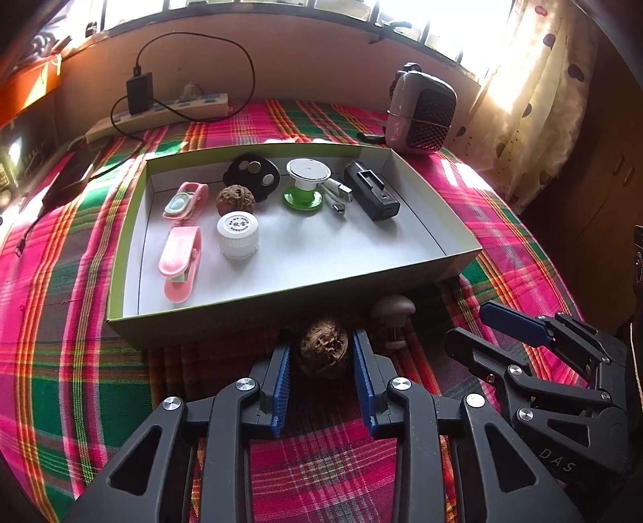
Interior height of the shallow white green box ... 0.035 m
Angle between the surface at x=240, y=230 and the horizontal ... 0°
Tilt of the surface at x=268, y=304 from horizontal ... 90°
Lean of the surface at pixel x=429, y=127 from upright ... 4°
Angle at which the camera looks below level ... 49°
